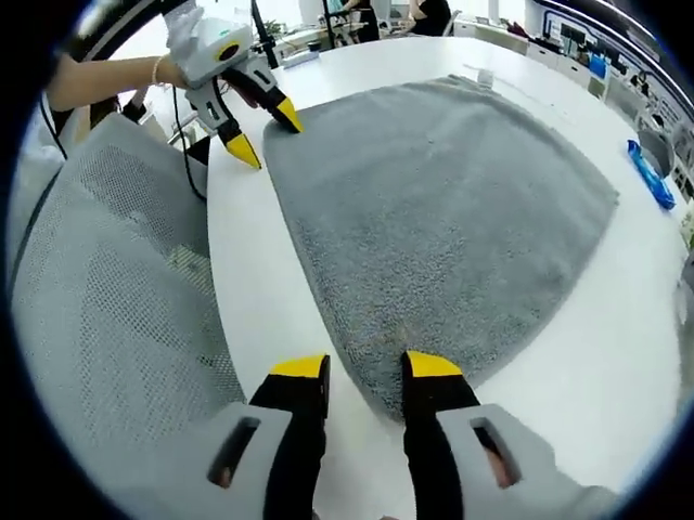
Camera-to-spot at pixel x=407, y=360 range?
1. 54 millimeters 2. 107 millimeters
Answer: 2
how much further back is the spot at pixel x=286, y=270 compared to the spot at pixel x=412, y=361
1. 37 millimeters 2. 198 millimeters 3. 65 millimeters 4. 114 millimeters
Answer: 3
the spot at pixel x=544, y=159 vs the spot at pixel x=435, y=268, which is further away
1. the spot at pixel x=544, y=159 2. the spot at pixel x=435, y=268
Answer: 1
Report the depth value at the spot at pixel x=218, y=280.
1. 100 millimeters 2. 288 millimeters 3. 170 millimeters
Answer: 3
How far from the camera would you say the spot at pixel x=513, y=223 is?
1. 70 millimeters 2. 150 millimeters
Answer: 2
